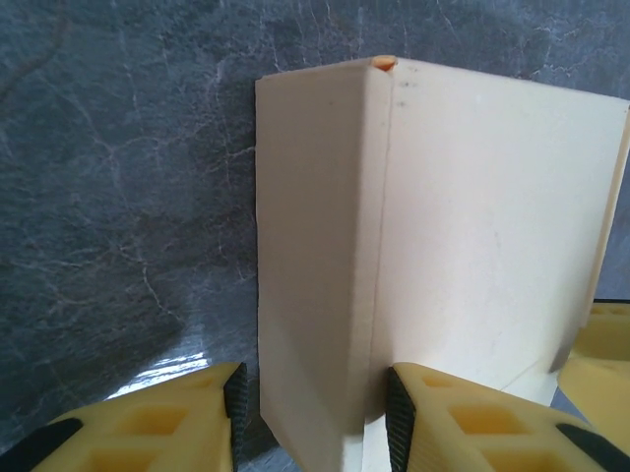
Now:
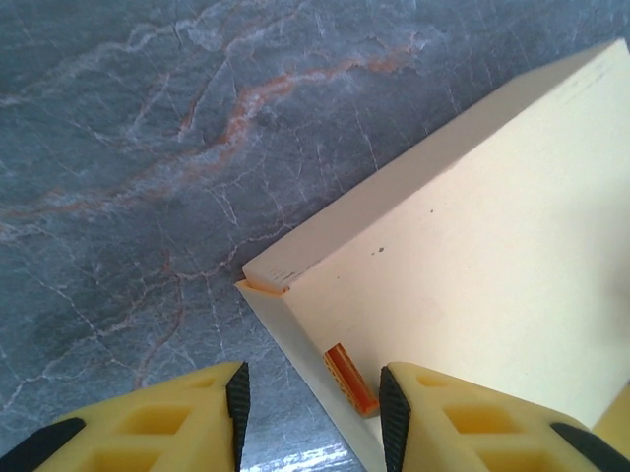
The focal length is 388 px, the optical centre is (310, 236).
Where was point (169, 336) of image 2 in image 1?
[44, 62]
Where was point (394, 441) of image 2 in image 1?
on the gripper
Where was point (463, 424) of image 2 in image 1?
on the gripper
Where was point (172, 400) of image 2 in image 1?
on the gripper
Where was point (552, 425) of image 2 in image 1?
on the gripper
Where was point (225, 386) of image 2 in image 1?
on the gripper
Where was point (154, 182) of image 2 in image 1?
out of view
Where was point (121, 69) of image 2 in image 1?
out of view
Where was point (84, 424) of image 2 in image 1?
on the gripper
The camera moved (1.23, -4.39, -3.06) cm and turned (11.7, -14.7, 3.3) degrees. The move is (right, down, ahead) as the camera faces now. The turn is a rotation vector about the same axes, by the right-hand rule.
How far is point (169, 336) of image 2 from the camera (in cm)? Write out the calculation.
In image 1: (44, 62)
Lens distortion: small
Corrected for the turn = (44, 62) rotated by (-11.7, 14.7, -3.3) degrees = (176, 175)
Disparity in y = 175 - 336 = -161 px
Pixels from centre = 175 - 236 = -61 px
Depth = (focal length * move down - pixels from centre * move ahead) / disparity = (388 * (-4.39) - (-61) * (-3.06)) / (-161) = (-1703.32 - 186.66) / (-161) = -1889.98 / (-161) = 11.7 cm
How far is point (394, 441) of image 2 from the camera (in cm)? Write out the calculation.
In image 1: it moves with the camera, so can't triangulate
Depth by eye ≈ 8.1 cm
